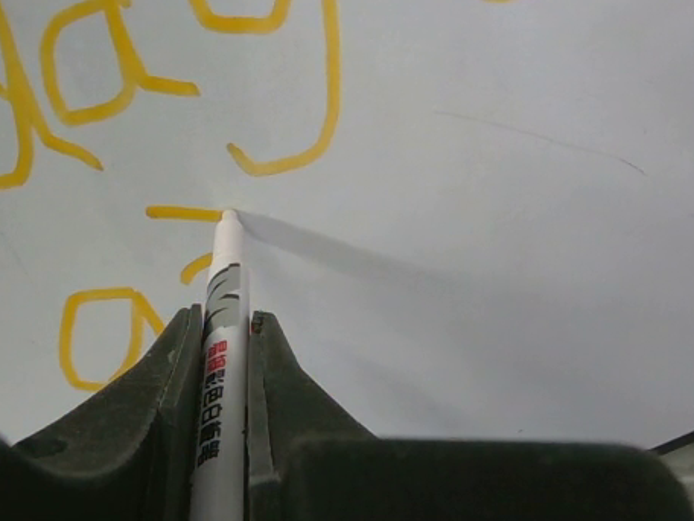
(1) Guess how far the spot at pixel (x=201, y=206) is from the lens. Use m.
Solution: I'd say 0.179 m.
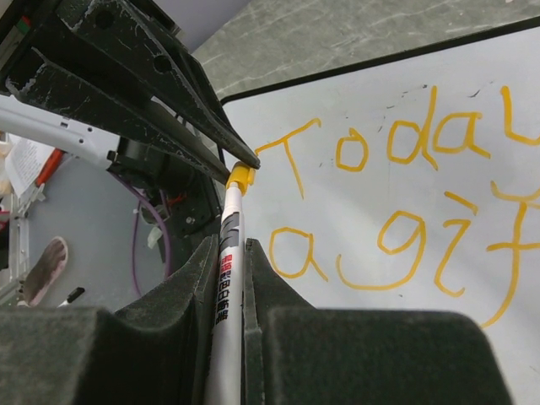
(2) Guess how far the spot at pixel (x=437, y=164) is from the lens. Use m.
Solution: I'd say 0.272 m.
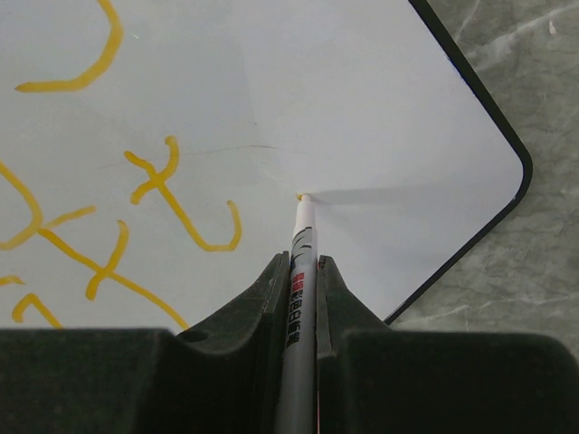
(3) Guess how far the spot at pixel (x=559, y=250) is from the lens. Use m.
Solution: I'd say 0.231 m.
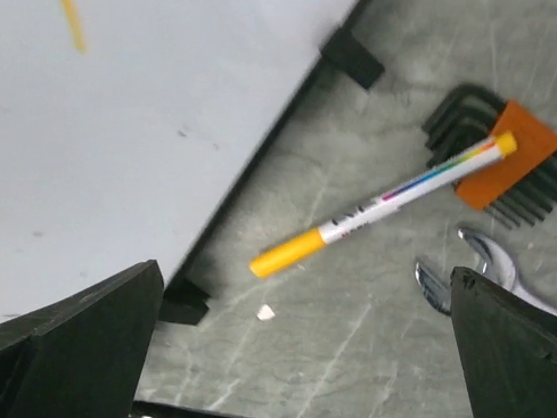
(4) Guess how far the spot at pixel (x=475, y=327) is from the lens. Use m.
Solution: I'd say 0.118 m.
